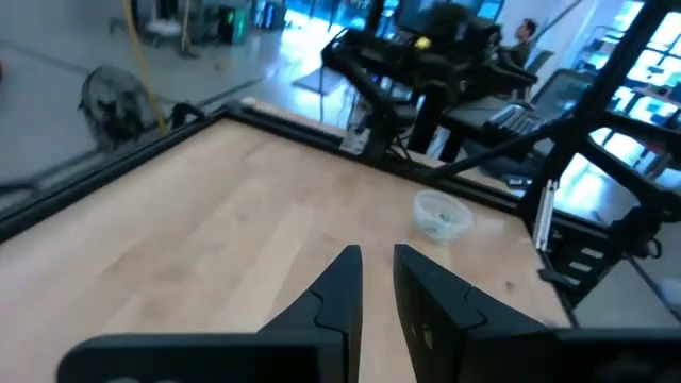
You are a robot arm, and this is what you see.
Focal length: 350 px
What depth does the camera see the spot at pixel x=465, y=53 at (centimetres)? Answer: Its depth is about 58.3 centimetres.
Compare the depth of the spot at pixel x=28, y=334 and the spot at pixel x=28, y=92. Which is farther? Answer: The farther one is the spot at pixel x=28, y=92.
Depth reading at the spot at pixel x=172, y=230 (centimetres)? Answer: 47.2 centimetres or so.
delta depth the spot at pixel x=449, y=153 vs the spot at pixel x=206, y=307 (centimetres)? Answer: The spot at pixel x=449, y=153 sits 81.2 centimetres further back.
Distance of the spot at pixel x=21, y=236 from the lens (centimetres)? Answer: Somewhere near 40.3 centimetres.
